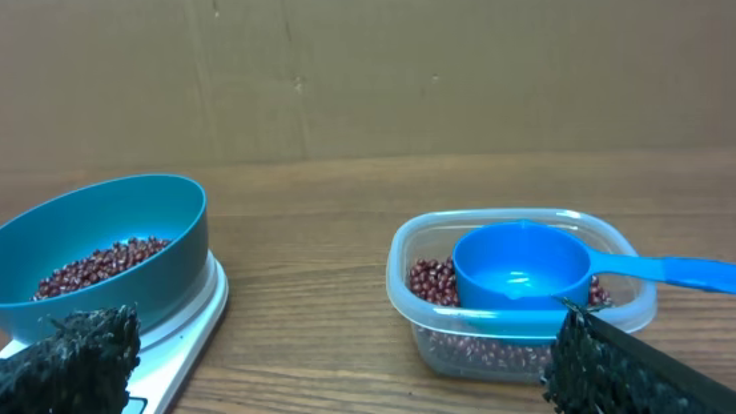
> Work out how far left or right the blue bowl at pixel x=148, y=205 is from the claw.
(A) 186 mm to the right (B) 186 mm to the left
B
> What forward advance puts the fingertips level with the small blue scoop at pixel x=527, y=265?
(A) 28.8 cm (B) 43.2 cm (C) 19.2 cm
C
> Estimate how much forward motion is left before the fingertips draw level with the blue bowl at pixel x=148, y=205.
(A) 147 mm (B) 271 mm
B
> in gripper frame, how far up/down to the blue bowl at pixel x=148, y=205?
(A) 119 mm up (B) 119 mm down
B
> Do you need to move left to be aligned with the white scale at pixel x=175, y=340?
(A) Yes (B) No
A
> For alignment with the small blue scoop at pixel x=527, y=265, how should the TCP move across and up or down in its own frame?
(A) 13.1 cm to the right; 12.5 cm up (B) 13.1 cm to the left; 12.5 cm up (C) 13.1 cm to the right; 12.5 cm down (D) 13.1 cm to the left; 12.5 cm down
C
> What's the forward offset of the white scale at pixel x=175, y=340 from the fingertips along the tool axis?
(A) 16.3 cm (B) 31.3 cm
A
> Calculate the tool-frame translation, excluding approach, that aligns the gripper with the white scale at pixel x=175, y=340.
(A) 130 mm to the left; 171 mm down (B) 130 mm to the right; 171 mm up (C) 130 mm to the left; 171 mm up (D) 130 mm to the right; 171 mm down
A
